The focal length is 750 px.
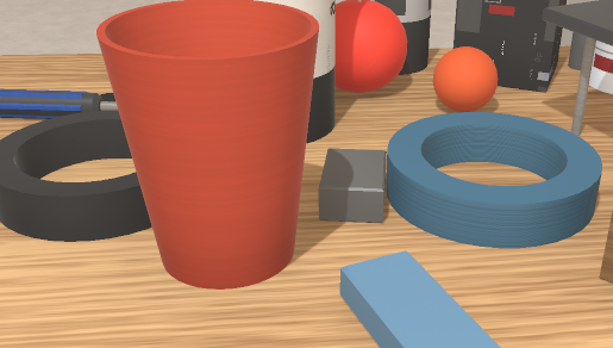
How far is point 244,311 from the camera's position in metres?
0.31

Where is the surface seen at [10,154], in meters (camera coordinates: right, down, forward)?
(-0.146, -0.010, 0.389)

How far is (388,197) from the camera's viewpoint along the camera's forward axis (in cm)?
38.7

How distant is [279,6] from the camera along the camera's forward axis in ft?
1.07

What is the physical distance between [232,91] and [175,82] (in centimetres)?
2.0

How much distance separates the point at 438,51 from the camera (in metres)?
0.61

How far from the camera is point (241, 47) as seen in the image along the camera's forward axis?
342mm

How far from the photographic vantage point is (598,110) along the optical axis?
19.51 inches

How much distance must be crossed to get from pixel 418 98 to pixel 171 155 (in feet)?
0.88

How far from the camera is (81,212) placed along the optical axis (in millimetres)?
352

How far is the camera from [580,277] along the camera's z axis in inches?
12.66

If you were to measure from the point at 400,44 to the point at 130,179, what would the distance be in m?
0.22

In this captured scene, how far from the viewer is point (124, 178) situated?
14.29 inches

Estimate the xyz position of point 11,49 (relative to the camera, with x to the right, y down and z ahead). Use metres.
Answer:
(-0.998, -0.422, 2.671)

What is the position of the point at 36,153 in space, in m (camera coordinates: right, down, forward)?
(-0.142, -0.011, 0.411)
